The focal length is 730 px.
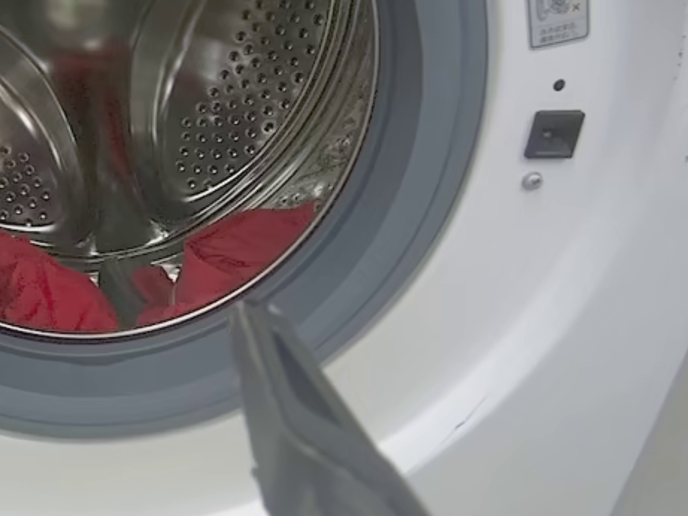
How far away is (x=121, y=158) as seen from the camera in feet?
2.367

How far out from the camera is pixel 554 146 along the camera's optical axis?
391 mm

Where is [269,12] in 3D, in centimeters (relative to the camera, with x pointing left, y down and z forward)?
(7.0, -23.3, 71.8)

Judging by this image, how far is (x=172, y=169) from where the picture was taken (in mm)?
751

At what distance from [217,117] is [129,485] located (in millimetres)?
430

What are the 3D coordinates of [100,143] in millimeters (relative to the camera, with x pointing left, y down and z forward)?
(234, -115, 705)

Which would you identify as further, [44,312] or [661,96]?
[44,312]

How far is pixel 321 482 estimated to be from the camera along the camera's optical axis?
79mm

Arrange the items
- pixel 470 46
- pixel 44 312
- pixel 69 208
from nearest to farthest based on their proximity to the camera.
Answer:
pixel 470 46, pixel 44 312, pixel 69 208

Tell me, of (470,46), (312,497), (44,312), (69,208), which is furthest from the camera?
(69,208)

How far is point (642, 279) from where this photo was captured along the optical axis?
0.420m

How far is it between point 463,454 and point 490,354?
0.195ft

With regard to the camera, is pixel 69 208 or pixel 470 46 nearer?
pixel 470 46

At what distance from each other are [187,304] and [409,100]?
9.30 inches

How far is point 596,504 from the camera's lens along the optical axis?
19.77 inches

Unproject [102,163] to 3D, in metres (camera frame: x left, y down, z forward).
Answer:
(0.236, -0.097, 0.715)

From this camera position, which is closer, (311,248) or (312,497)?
(312,497)

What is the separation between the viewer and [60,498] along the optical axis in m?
0.405

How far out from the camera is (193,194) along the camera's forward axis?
0.774 metres

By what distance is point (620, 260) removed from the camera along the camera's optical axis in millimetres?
409

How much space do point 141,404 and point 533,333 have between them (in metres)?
0.208

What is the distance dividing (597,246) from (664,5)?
0.369 feet

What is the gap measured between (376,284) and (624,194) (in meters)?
0.118
